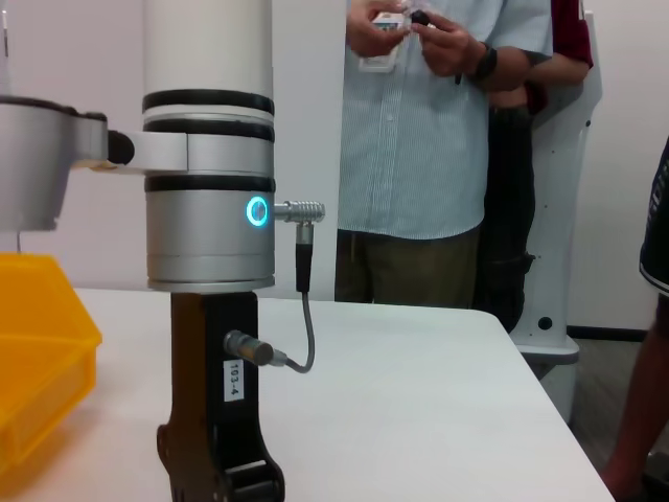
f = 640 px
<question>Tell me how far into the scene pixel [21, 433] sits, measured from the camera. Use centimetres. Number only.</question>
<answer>36.7</answer>
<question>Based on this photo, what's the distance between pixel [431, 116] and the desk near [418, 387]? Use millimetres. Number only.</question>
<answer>628</answer>
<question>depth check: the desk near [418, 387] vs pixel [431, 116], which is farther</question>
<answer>pixel [431, 116]</answer>
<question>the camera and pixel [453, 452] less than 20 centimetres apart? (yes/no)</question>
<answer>no</answer>
